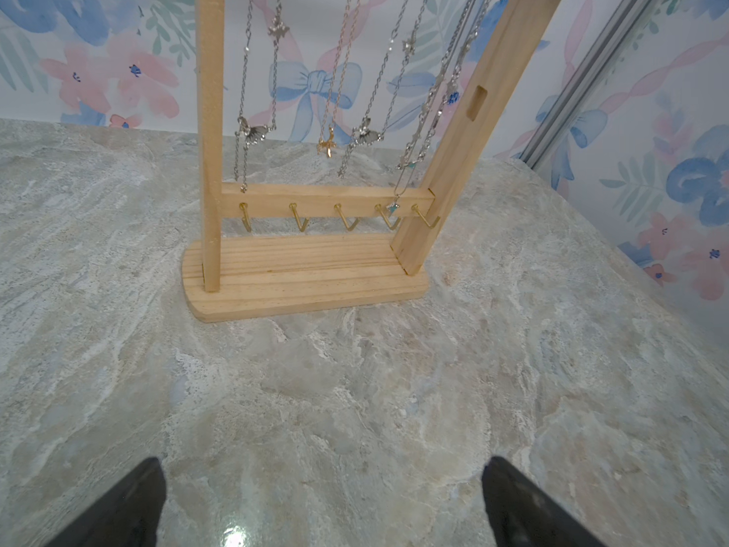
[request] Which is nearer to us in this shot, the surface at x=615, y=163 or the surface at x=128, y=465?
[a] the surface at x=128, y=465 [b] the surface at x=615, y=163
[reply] a
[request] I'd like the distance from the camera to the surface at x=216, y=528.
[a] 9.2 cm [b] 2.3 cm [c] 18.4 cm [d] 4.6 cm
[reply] c
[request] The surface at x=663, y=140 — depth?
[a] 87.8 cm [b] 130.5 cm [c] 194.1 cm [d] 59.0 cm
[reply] d
